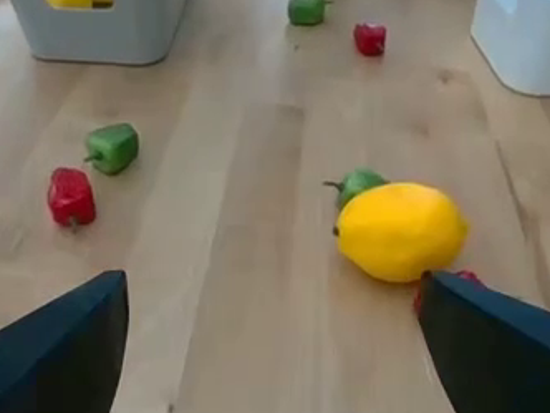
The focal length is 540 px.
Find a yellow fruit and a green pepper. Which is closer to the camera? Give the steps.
Yellow fruit: pixel (400, 223), depth ~ 27.9 cm
Green pepper: pixel (113, 146), depth ~ 35.4 cm
Depths: 27.9 < 35.4
Closer: yellow fruit
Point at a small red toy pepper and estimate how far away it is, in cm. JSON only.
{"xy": [371, 34], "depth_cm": 47.2}
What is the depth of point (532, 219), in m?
0.342
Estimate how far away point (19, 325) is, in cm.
7.9
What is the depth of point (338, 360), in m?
0.270
